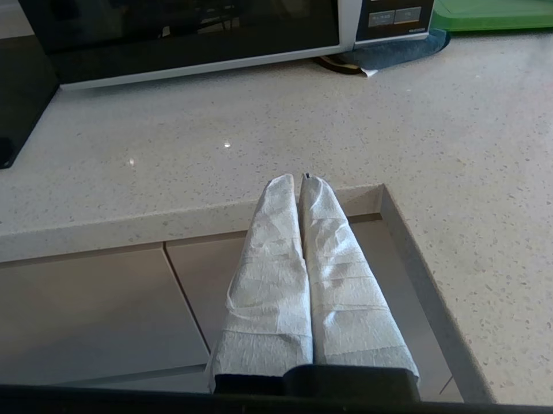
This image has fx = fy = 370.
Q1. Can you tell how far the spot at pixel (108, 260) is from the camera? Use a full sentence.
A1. From where the picture was taken, the spot at pixel (108, 260) is about 0.358 m away.

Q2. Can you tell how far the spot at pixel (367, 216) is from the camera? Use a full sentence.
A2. From where the picture was taken, the spot at pixel (367, 216) is about 0.362 m away.

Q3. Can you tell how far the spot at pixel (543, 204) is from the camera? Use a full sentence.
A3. From where the picture was taken, the spot at pixel (543, 204) is about 0.320 m away.

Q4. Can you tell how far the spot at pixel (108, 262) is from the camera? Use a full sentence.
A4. From where the picture was taken, the spot at pixel (108, 262) is about 0.360 m away.

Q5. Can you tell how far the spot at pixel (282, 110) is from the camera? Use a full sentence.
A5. From where the picture was taken, the spot at pixel (282, 110) is about 0.444 m away.

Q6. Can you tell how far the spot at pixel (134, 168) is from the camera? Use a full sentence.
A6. From where the picture was taken, the spot at pixel (134, 168) is about 0.382 m away.

